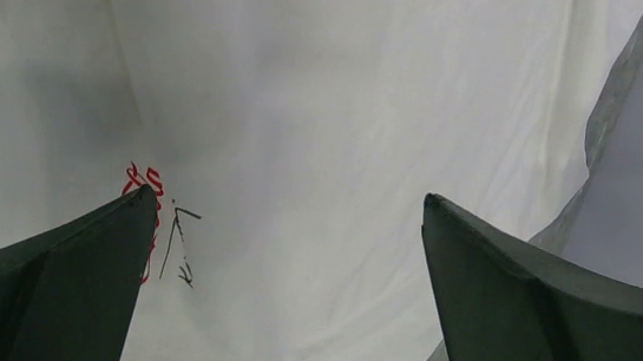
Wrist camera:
Q1. Still short of the white cloth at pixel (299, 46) after the jaws advance 5.1 centimeters straight ahead?
Options: Yes | No
A1. Yes

Q2. I need to line up with the white cloth. How far sideways?
A2. Right: 0.1 centimeters

